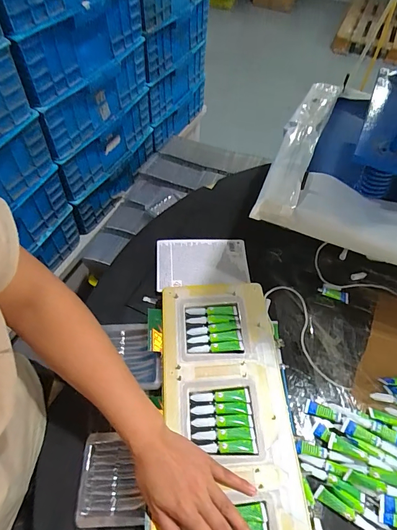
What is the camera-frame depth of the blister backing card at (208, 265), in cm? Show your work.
Edges: (156, 266), (246, 256)
Actual size across the line of sight ≈ 16.6 cm
Apparent size = √((246 − 156)² + (266 − 256)²) = 91 px
Focal length ≈ 350 px
Distance from the camera = focal length × actual size ÷ apparent size = 350 × 16.6 ÷ 91 = 63.8 cm
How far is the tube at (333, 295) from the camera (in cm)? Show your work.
Edges: (318, 289), (348, 299)
Actual size across the line of sight ≈ 5.7 cm
Apparent size = √((348 − 318)² + (299 − 289)²) = 32 px
Distance from the camera = focal length × actual size ÷ apparent size = 350 × 5.7 ÷ 32 = 62.3 cm
